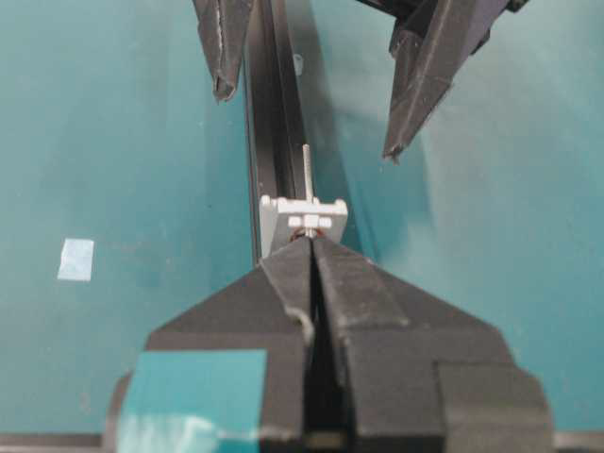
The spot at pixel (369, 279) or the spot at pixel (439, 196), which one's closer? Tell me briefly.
The spot at pixel (369, 279) sits closer.
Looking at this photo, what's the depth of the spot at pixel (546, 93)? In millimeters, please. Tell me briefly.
Roughly 344 mm from the viewpoint.
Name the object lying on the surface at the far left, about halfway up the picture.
A small, pale square piece
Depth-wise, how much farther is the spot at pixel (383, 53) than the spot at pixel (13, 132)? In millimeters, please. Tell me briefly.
By about 92 mm.
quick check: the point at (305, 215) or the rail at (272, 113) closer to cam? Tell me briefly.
The point at (305, 215) is the nearer one.
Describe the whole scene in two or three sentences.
A dark gripper with a teal patch on its lower left reaches over a teal-green surface, with its tips at a small white part that has a thin pale rod sticking up from it. A dark rail runs up from behind the white part, and two dark, pointed fingers of what looks like another gripper come in from the top. A small pale square lies on the surface to the left.
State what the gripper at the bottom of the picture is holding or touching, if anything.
It appears to be gripping a small white part with a thin pale rod sticking up from it.
